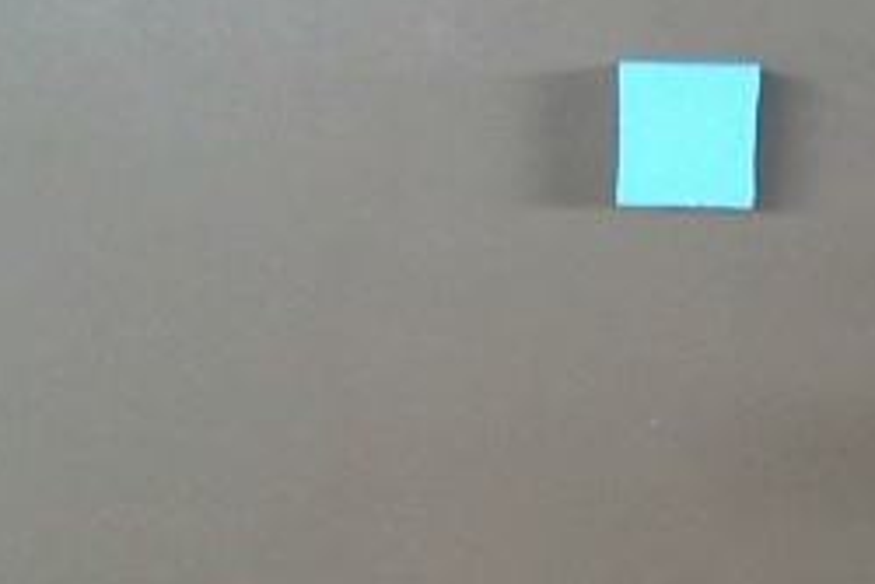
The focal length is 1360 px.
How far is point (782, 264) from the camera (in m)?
0.635
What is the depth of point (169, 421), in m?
0.652
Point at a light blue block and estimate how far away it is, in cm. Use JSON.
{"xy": [684, 110], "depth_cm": 58.2}
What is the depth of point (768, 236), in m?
0.634
